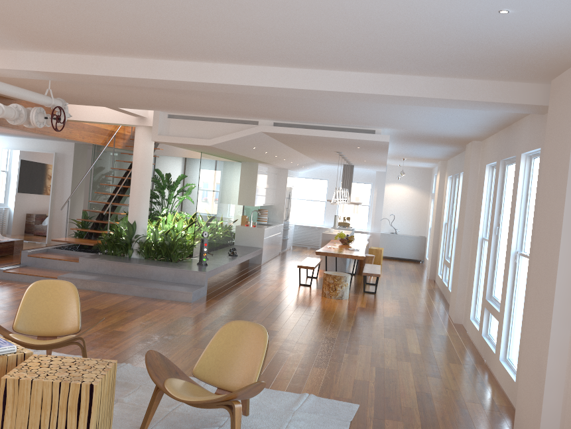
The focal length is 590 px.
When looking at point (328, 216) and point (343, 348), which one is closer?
point (343, 348)

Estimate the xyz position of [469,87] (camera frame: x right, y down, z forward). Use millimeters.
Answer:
(1525, -1045, 4835)

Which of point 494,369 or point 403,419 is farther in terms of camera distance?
point 494,369

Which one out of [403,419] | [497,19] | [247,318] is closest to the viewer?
[497,19]

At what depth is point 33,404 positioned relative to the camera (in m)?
3.45

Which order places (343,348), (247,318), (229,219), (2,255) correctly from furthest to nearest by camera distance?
(229,219) → (2,255) → (247,318) → (343,348)

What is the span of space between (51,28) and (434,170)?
13.2 meters

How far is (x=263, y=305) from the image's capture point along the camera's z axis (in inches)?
344

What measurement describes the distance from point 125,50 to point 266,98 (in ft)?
5.83

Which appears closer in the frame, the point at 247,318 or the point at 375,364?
the point at 375,364

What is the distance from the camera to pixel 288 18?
360 centimetres

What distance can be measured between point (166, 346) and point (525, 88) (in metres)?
4.25

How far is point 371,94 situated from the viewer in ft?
16.4

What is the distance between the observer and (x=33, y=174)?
13.5 m

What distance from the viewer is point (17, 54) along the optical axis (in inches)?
216

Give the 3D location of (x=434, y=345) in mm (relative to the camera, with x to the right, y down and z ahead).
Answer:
(1835, 1617, 7239)

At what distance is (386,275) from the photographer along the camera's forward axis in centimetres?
1327

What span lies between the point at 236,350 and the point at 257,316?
3.65 metres

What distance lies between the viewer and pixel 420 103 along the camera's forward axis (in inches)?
205

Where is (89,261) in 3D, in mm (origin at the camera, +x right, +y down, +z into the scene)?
(-3090, 739, 9350)

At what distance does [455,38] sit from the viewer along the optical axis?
12.0ft

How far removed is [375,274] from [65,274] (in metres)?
5.18

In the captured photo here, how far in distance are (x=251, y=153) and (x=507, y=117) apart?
17.3 ft
